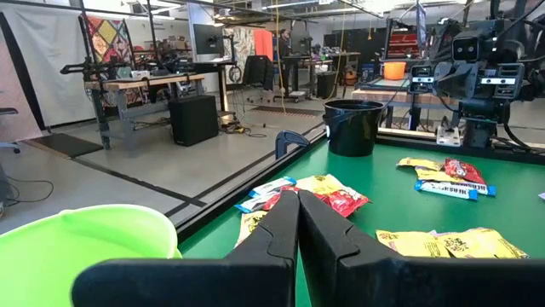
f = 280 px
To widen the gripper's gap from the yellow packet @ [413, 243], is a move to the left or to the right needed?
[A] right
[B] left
B
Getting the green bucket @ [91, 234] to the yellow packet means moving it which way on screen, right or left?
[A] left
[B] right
B
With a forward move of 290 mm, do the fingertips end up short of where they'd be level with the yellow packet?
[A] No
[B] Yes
A
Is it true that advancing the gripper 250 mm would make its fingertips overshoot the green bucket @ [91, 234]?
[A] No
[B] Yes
B
